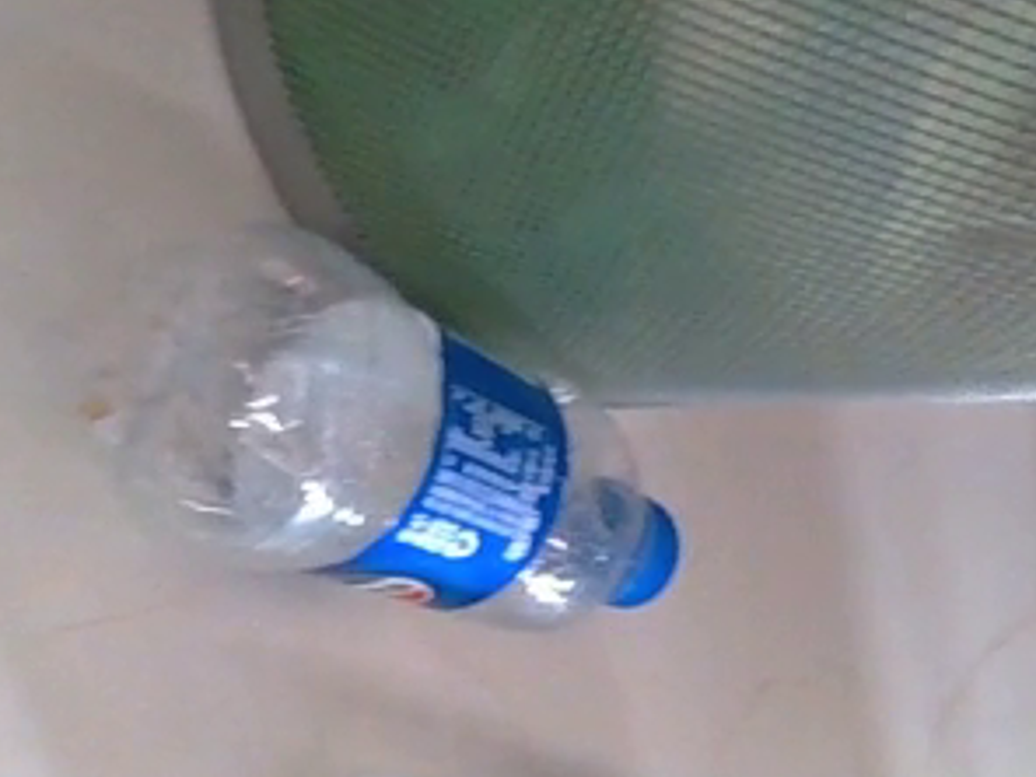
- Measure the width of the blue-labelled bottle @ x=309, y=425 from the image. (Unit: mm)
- I'd estimate 51 millimeters.
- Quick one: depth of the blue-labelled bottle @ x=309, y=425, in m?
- That's 0.235 meters.
